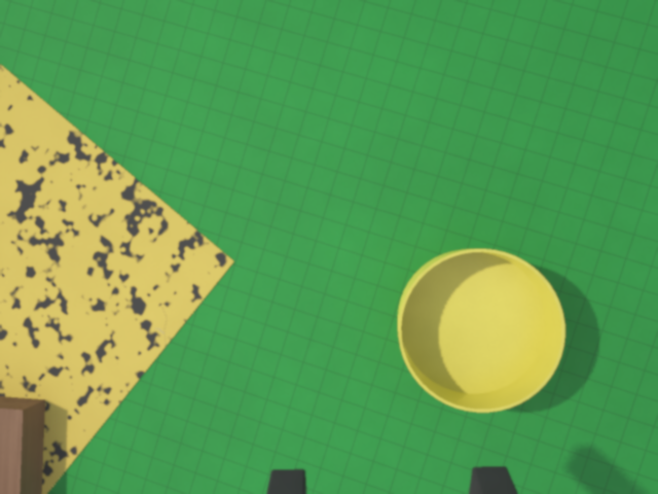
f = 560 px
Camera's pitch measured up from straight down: 6 degrees
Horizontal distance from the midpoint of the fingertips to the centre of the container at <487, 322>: 41mm
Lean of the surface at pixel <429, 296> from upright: 90 degrees
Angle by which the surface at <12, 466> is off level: 0 degrees
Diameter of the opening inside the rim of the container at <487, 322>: 60mm
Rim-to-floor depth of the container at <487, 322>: 21mm
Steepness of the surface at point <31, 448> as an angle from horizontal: 90 degrees
